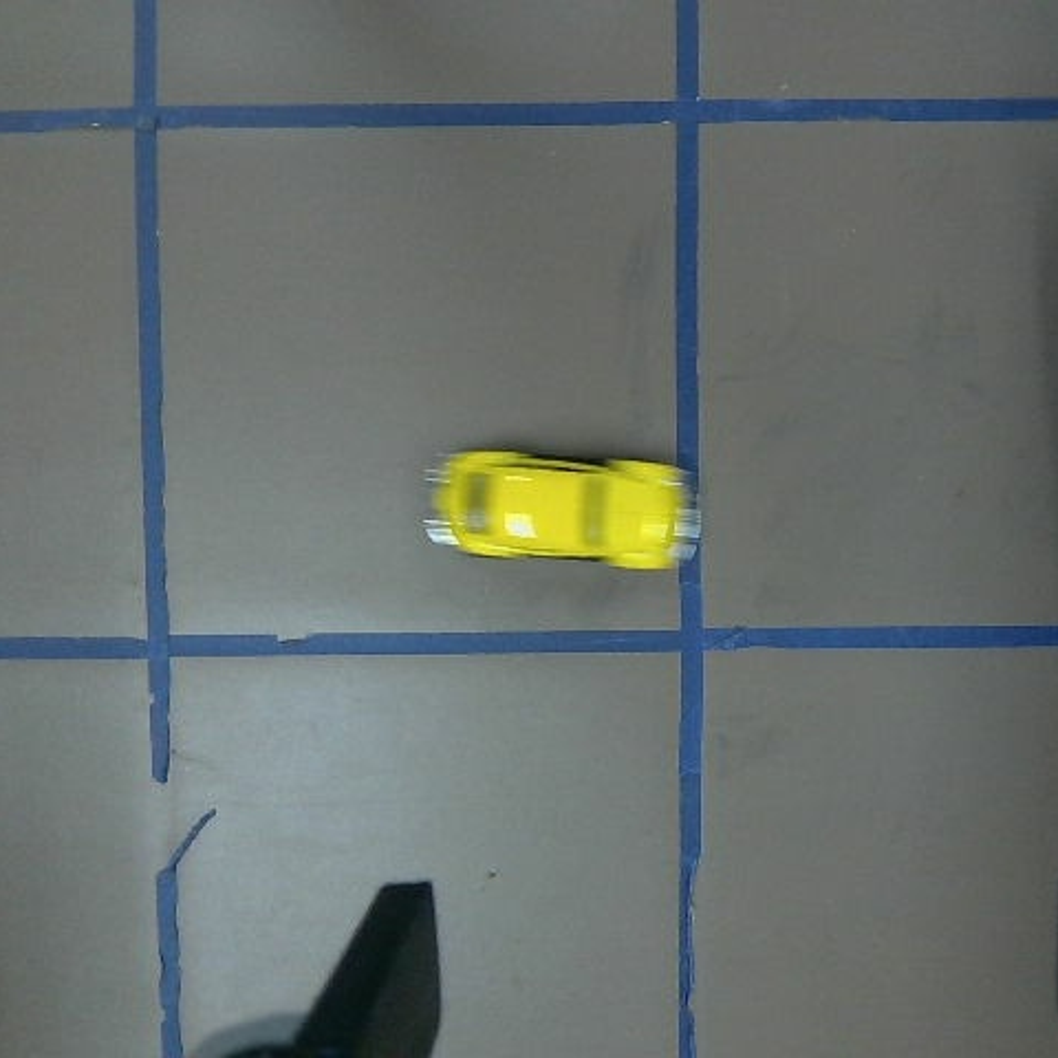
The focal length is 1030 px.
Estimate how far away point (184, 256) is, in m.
0.463
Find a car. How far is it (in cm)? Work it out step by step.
Position in the image: (508, 505)
Edge pixels: (433, 498), (696, 519)
Span in the image = √((696 − 433)² + (519 − 498)²) = 264 px
Actual span ≈ 12.2 cm
Distance = focal length × actual span ÷ span in the image = 1030 × 12.2 ÷ 264 = 47.6 cm
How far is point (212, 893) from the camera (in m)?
0.484
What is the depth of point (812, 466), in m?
0.472
